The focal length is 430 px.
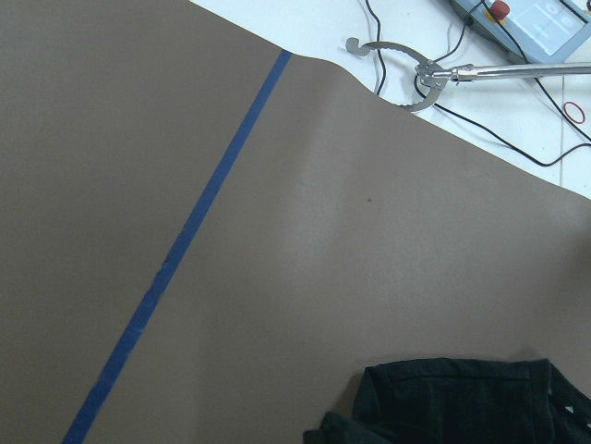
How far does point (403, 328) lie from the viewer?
325 millimetres

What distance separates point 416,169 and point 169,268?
23.6cm

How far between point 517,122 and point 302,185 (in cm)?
44.5

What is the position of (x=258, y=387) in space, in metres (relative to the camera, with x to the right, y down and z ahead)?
(-0.025, 0.105, 0.278)

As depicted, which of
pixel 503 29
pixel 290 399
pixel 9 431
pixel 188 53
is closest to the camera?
pixel 9 431

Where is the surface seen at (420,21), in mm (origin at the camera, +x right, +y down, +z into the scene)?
(194, -315, 667)

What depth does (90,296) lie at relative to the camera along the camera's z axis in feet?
0.894

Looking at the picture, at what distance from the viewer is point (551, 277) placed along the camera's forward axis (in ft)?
1.270

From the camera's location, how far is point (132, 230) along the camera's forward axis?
0.975 feet

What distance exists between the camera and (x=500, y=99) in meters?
0.645

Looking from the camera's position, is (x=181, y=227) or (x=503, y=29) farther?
(x=503, y=29)

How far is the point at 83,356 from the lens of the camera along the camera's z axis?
0.844ft

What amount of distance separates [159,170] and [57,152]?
0.070m

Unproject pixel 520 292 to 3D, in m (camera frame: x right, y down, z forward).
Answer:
(0.194, 0.059, 0.370)

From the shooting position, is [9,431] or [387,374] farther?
[387,374]

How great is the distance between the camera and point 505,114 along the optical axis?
635 mm

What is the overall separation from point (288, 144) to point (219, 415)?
0.215 meters

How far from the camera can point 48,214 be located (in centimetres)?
28.6

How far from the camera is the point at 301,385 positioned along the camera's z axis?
287 mm

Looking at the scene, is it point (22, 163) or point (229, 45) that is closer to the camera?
point (22, 163)

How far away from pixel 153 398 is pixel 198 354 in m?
0.036

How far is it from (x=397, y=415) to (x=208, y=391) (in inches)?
5.02

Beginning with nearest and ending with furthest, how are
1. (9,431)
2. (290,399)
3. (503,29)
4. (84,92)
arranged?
(9,431), (290,399), (84,92), (503,29)
